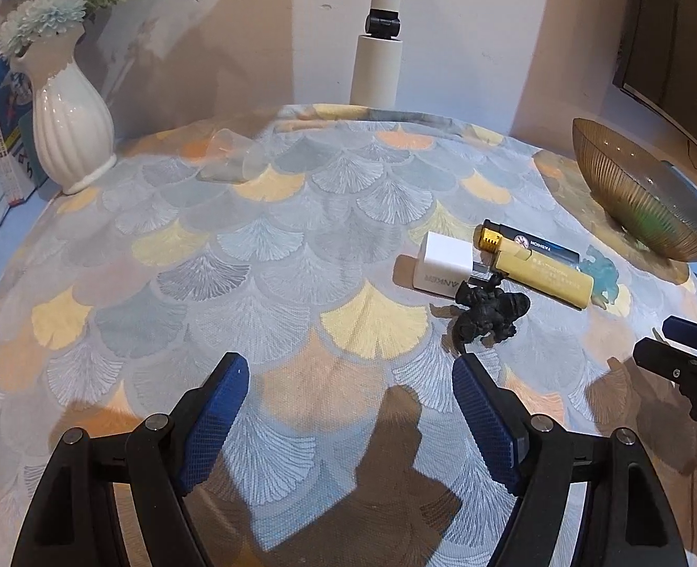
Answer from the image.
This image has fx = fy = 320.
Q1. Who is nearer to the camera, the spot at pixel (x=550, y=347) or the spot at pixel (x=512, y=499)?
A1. The spot at pixel (x=512, y=499)

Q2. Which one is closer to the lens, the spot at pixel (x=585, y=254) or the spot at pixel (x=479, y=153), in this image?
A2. The spot at pixel (x=585, y=254)

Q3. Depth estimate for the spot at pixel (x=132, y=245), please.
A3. 17.9 cm

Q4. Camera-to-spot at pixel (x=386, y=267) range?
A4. 18.8 cm

